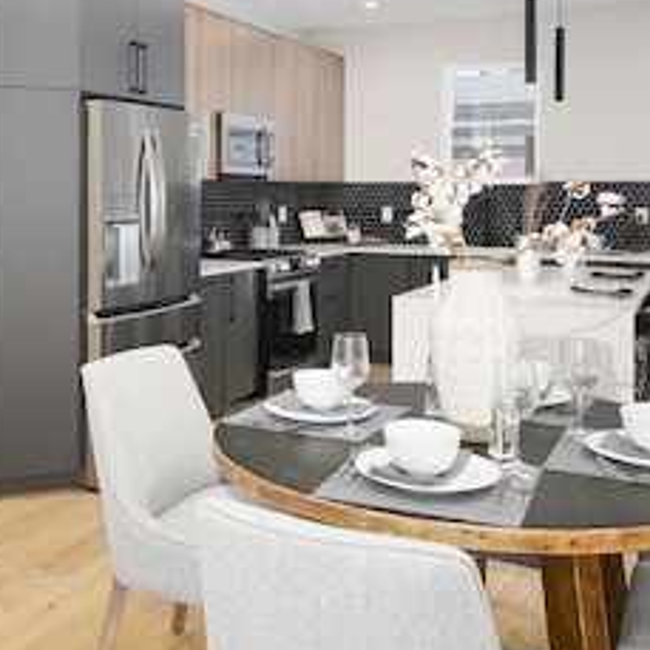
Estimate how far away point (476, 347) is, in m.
2.023
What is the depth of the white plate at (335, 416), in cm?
224.9
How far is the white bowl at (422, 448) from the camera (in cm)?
171.0
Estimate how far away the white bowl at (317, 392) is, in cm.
226.2
